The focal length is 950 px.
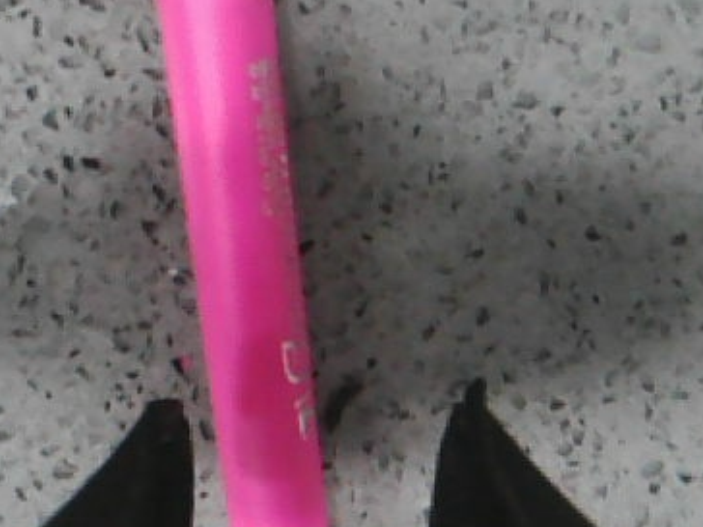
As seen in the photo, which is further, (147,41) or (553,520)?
(147,41)

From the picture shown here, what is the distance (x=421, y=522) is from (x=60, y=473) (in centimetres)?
5.9

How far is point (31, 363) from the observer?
145 mm

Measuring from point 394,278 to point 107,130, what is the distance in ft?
0.16

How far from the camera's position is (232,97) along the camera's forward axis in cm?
12.5

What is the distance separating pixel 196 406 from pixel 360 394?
2.6 centimetres

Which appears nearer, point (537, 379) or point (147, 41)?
point (147, 41)

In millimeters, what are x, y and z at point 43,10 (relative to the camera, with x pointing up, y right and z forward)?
(36, -43, 131)

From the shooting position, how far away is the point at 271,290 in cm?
13.4

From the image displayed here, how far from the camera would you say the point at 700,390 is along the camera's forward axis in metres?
0.16

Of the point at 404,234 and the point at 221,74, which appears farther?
the point at 404,234

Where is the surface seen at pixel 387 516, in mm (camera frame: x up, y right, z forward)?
(-41, 6, 160)

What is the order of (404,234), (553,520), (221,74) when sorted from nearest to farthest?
1. (553,520)
2. (221,74)
3. (404,234)

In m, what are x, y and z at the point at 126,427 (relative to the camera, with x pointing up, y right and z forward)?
(-0.026, -0.035, 0.150)

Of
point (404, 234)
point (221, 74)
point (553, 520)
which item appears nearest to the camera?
point (553, 520)

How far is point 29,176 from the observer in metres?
0.14

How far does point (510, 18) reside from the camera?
0.14 metres

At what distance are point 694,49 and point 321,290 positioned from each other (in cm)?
6.7

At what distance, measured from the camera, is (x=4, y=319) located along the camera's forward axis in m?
0.14

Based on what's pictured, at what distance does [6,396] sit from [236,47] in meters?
0.07

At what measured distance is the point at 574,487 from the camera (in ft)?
0.53

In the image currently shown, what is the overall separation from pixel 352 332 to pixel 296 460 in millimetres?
21

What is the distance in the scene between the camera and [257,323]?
0.13m
